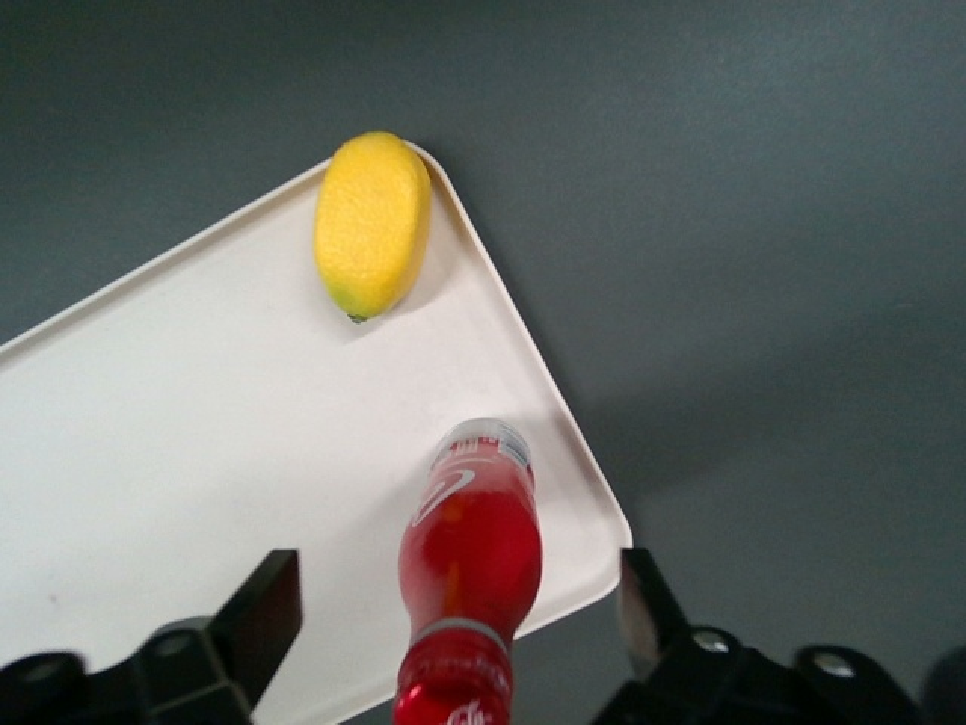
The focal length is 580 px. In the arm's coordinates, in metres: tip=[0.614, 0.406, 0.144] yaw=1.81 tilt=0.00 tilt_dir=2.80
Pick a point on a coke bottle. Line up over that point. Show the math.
Coke bottle: pixel (470, 546)
Where the gripper would land: (455, 549)
Error right in the picture ≈ 0.004 m
Error up in the picture ≈ 0.000 m
Picture right, in the arm's axes = (cos(yaw), sin(yaw)) = (cos(1.81), sin(1.81)) = (-0.237, 0.972)
Picture up, in the arm's axes = (-sin(yaw), cos(yaw)) = (-0.972, -0.237)
Move = error right * picture right + error up * picture up = 0.004 * (-0.237, 0.972) + 0.000 * (-0.972, -0.237) = (-0.001, 0.004) m
Goal = tip + move = (0.614, 0.406) + (-0.001, 0.004) = (0.613, 0.410) m
Length of the move = sqrt((-0.001)^2 + 0.004^2) = 0.004 m
Lined up already (within 0.02 m)? 0.004 < 0.02, so yes
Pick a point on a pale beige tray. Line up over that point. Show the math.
Pale beige tray: pixel (183, 425)
Where the gripper would land: (455, 549)
Error right in the picture ≈ -0.150 m
Error up in the picture ≈ 0.006 m
Picture right, in the arm's axes = (cos(yaw), sin(yaw)) = (cos(1.81), sin(1.81)) = (-0.237, 0.972)
Picture up, in the arm's axes = (-sin(yaw), cos(yaw)) = (-0.972, -0.237)
Move = error right * picture right + error up * picture up = -0.150 * (-0.237, 0.972) + 0.006 * (-0.972, -0.237) = (0.030, -0.147) m
Goal = tip + move = (0.614, 0.406) + (0.030, -0.147) = (0.644, 0.259) m
Length of the move = sqrt(0.030^2 + (-0.147)^2) = 0.150 m
Lined up already (within 0.02 m)? 0.150 >= 0.02, so no
